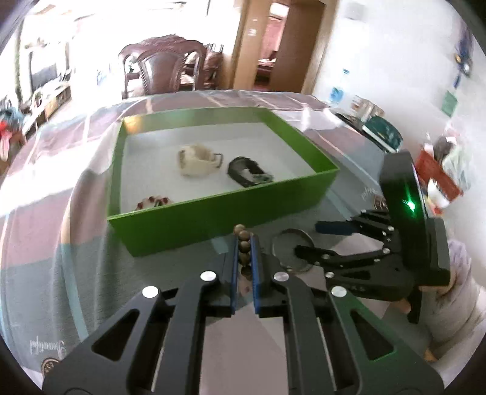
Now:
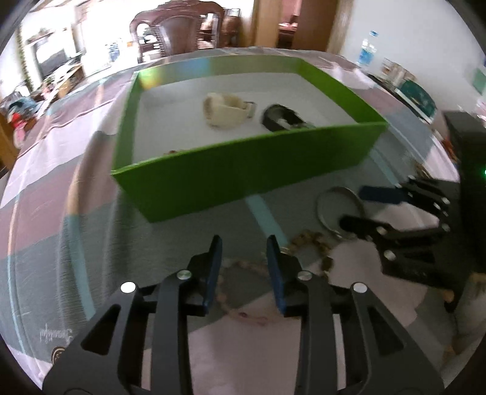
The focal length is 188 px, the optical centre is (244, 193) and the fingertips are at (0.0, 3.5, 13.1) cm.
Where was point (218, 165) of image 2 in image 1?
[187, 215]
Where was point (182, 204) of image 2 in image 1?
[160, 243]
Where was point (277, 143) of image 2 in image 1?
[238, 197]
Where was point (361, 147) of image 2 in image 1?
[315, 192]
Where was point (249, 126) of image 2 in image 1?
[216, 175]
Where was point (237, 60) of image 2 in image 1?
[211, 113]
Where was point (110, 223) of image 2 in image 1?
[100, 254]
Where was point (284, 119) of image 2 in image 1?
[248, 168]
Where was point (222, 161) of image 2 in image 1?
[190, 212]
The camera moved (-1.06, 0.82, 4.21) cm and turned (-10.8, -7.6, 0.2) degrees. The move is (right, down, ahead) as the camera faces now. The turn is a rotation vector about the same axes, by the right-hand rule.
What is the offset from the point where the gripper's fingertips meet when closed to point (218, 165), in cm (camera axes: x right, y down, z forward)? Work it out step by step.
Same point in image 1: (187, 215)
Lens distortion: too large to triangulate
Estimated depth ≈ 12.5 cm
Right of the camera = (x − centre x) × depth / focal length = (218 − 244) × 12.5 / 188 = -1.7 cm
Down from the camera = (y − centre y) × depth / focal length = (165 − 193) × 12.5 / 188 = -1.9 cm
Offset = (right, down, depth) − fingertips = (-1.7, -1.9, 12.5) − (0.0, 3.5, 13.1) = (-1.7, -5.4, -0.6) cm
Between the fingers? no
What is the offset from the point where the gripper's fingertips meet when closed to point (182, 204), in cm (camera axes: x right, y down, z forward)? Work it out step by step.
Same point in image 1: (160, 243)
Lens distortion: too large to triangulate
Estimated depth ≈ 14.7 cm
Right of the camera ≈ -5.0 cm
Down from the camera ≈ 0.9 cm
Offset = (right, down, depth) − fingertips = (-5.0, 0.9, 14.7) − (0.0, 3.5, 13.1) = (-5.0, -2.6, 1.6) cm
Between the fingers? no
